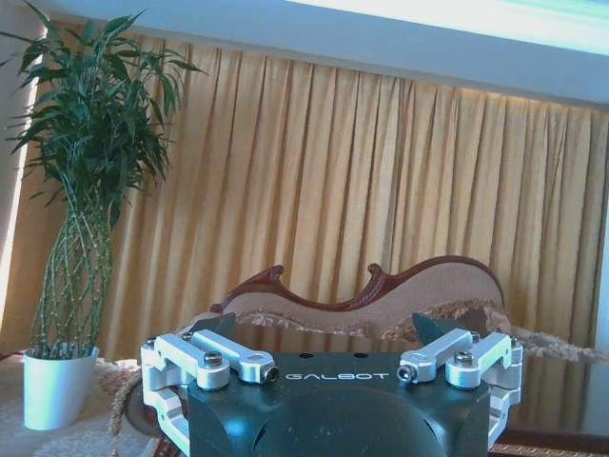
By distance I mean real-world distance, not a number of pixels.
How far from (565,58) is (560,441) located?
2.264 metres

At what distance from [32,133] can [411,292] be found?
2079mm

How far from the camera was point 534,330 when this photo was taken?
267.3cm

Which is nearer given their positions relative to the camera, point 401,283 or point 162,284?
point 401,283

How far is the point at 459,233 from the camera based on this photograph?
275.7cm

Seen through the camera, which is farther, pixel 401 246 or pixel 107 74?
pixel 401 246

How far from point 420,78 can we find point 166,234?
212.2 centimetres

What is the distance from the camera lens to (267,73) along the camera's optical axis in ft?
8.719

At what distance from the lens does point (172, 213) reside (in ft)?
8.441

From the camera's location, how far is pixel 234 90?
8.640 ft

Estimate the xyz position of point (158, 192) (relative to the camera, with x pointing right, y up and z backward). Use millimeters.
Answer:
(-1010, 275, -2569)

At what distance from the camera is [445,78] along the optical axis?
266.8 cm

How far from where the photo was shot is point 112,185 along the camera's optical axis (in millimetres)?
1884

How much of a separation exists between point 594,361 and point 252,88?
2.456 meters

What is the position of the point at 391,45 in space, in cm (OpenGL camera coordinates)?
(50.9, 111.0, -220.7)

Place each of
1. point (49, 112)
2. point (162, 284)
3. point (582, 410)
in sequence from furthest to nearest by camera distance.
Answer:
point (162, 284) → point (49, 112) → point (582, 410)

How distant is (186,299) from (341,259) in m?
1.103

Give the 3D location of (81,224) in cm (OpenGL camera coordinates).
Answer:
(-112.6, 4.4, -187.3)

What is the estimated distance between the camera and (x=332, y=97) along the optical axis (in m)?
2.691

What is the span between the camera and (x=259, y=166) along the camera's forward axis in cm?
263.9

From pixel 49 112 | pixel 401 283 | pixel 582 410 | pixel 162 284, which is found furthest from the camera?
pixel 162 284

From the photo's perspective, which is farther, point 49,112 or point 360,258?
point 360,258

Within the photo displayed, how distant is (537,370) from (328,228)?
1.857m
